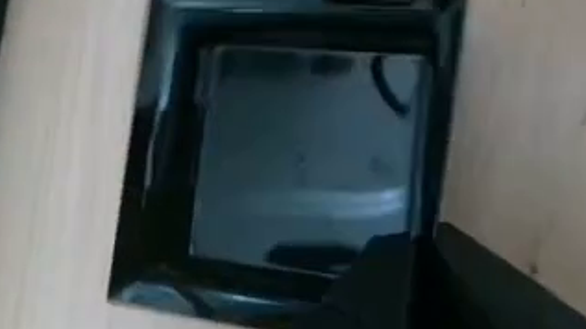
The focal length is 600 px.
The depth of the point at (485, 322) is 0.068 m.
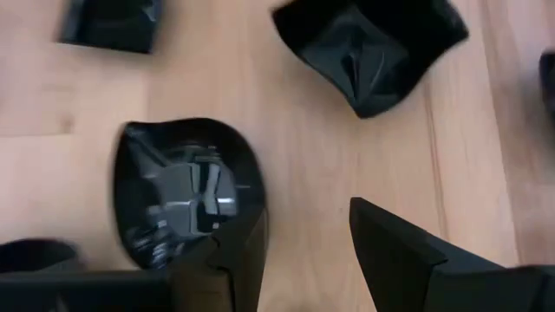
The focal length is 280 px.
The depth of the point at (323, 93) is 0.185 m.
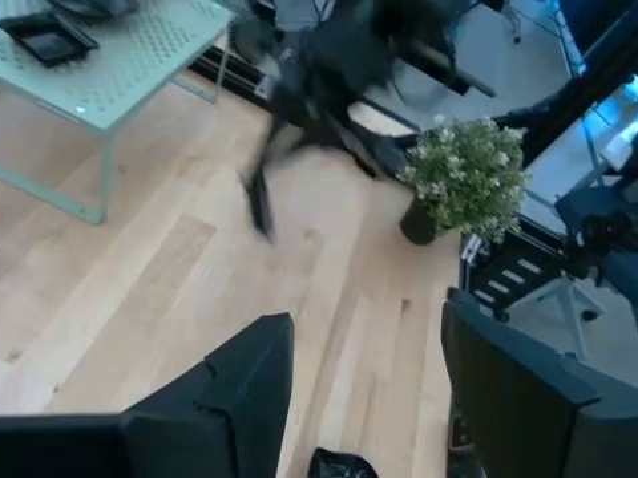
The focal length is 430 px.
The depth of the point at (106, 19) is 0.490 m.
